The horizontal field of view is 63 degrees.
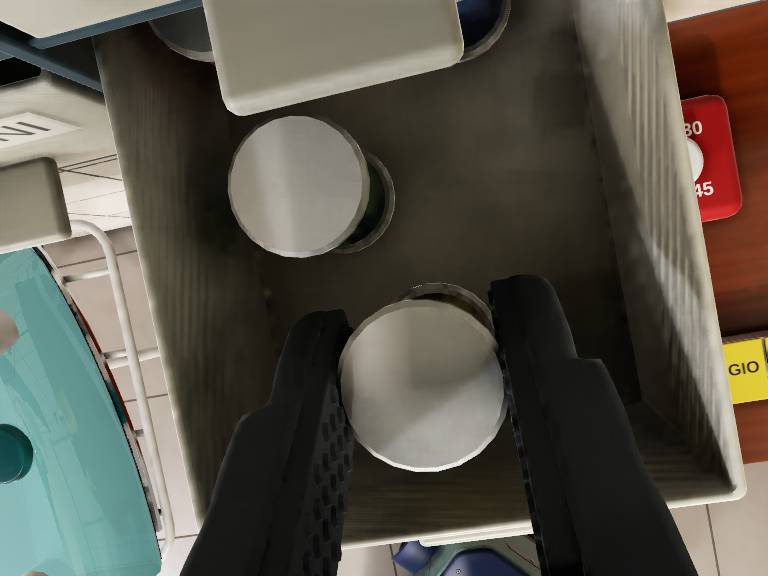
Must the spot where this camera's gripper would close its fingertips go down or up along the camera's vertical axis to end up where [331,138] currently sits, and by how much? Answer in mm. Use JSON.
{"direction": "up", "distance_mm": 28}

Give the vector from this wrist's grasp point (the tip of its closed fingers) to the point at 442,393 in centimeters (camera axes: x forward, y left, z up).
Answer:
(-3.6, -0.1, -1.7)

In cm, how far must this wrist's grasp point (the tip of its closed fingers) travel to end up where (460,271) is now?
3.1

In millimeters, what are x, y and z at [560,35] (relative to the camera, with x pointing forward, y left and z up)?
(155, -44, 62)

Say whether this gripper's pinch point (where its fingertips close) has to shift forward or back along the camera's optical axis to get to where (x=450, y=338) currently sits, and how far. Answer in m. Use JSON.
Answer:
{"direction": "back", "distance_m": 0.036}

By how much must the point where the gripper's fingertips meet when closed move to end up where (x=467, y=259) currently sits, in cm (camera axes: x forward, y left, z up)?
(2.8, -1.3, 0.7)

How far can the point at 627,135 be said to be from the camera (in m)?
0.13

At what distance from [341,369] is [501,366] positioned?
2.5 centimetres

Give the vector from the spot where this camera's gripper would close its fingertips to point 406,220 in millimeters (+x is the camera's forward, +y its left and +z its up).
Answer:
(29, 3, 17)

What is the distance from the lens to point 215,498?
0.08m

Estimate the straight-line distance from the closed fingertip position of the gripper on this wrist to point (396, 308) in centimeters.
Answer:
3.6

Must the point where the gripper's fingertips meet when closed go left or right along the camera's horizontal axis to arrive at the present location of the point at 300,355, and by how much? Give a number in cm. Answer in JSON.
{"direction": "left", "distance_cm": 2.2}

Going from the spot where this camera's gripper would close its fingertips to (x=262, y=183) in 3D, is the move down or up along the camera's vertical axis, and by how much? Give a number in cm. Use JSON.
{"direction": "up", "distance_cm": 2.0}

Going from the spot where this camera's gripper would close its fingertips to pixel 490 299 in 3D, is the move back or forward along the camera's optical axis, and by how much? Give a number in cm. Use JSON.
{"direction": "back", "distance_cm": 2.2}

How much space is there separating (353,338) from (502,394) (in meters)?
0.03

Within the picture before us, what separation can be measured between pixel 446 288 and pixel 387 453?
0.155 ft

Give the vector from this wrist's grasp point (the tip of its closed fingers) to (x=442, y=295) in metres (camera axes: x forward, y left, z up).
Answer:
(-0.003, -0.004, -0.002)

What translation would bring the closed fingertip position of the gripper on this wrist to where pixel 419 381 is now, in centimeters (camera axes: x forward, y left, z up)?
(-3.5, 0.3, -1.5)

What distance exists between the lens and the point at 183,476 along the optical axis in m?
1.44

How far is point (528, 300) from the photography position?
0.10 metres
